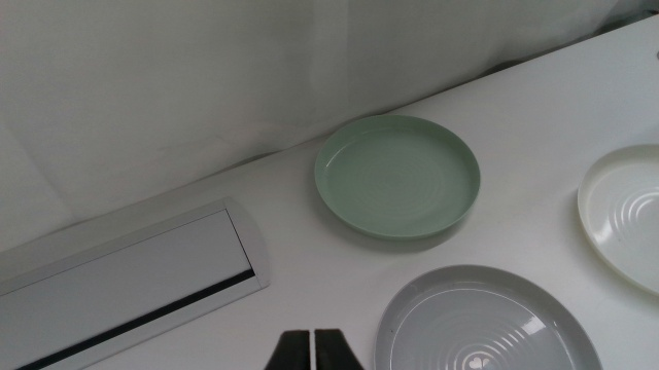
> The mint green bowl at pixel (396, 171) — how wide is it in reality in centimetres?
18.5 centimeters
